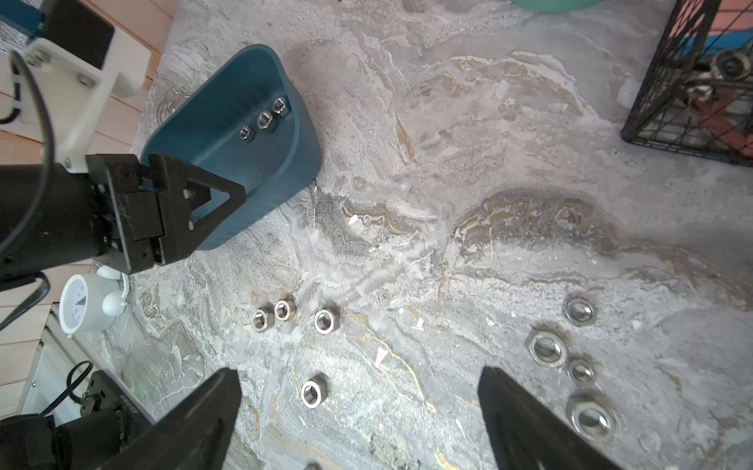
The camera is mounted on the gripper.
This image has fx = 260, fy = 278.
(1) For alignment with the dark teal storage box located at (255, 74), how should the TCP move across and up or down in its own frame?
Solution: Left by 13.5 cm, then up by 10.6 cm.
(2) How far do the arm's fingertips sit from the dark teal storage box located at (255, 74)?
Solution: 35.5 cm.
